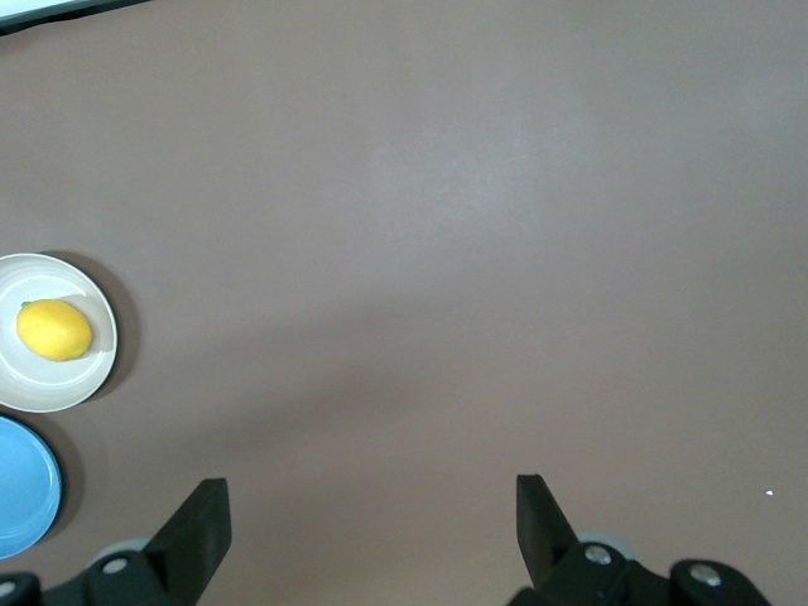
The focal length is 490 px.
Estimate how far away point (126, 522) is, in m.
0.631
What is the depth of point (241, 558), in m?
0.640
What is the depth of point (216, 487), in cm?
14.4
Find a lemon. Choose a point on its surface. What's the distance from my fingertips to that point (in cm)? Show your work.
Where the fingertips would meet: pixel (374, 482), depth ≈ 16.4 cm
Lemon: pixel (54, 328), depth ≈ 54.9 cm
Ahead = object depth - fingertip depth = 54.9 - 16.4 = 38.5 cm
Right of the fingertips ≈ -38.9 cm
Down from the fingertips ≈ -3.3 cm
Total distance = sqrt(ahead^2 + right^2 + down^2) = sqrt(38.5^2 + (-38.9)^2 + (-3.3)^2) = 54.8 cm
